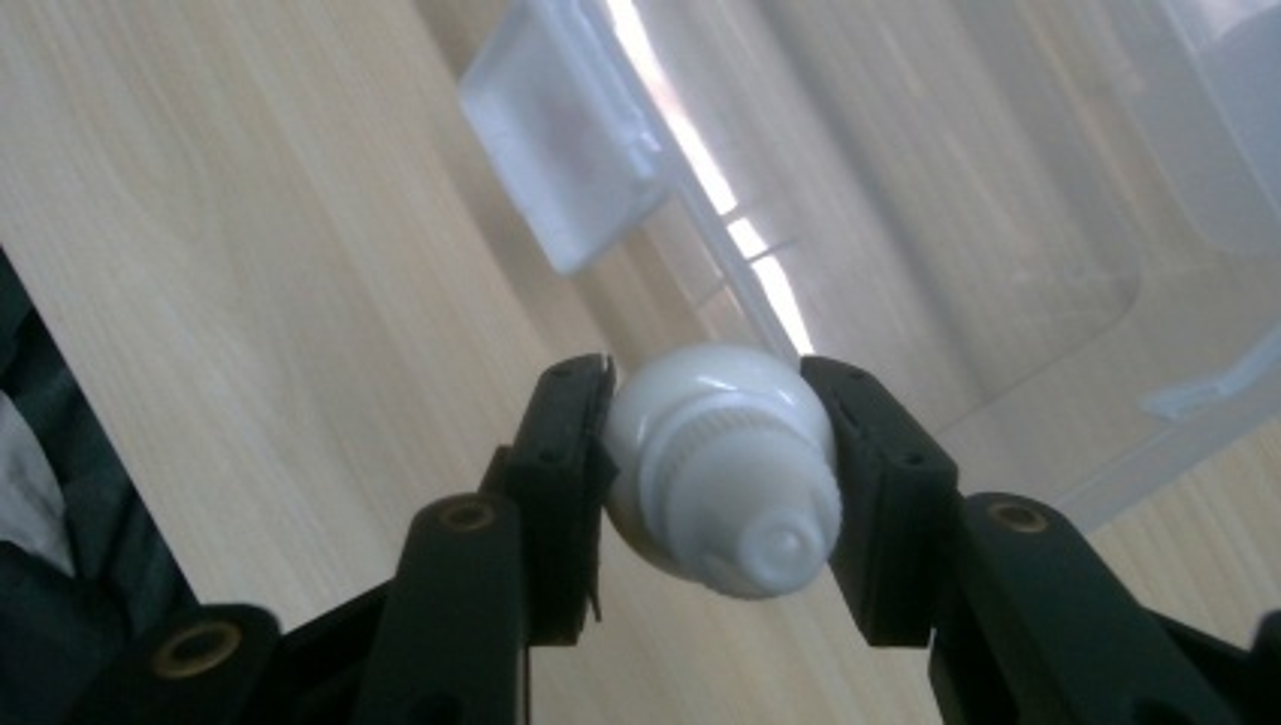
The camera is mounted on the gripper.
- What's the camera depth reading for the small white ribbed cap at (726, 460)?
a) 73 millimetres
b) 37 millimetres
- a) 73 millimetres
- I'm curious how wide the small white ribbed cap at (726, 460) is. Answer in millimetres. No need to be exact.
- 24 millimetres.
